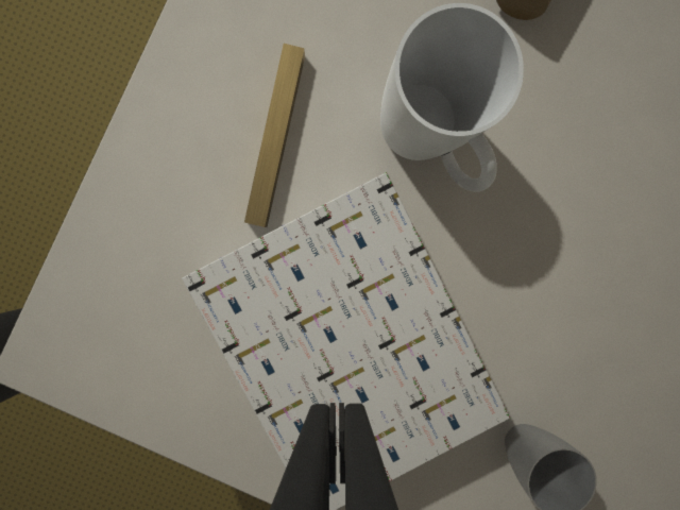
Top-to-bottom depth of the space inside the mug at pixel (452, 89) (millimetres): 102
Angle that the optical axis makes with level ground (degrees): 87
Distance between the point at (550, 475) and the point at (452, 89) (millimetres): 343
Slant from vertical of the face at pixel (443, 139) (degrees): 0
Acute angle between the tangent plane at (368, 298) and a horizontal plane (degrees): 0
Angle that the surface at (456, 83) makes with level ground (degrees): 84
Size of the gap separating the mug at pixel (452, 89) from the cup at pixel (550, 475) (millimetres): 206
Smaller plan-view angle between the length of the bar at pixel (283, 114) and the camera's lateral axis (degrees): 77
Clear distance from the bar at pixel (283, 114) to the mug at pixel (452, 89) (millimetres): 73
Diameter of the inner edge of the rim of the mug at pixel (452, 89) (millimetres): 74
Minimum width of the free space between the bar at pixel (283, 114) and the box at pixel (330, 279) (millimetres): 9
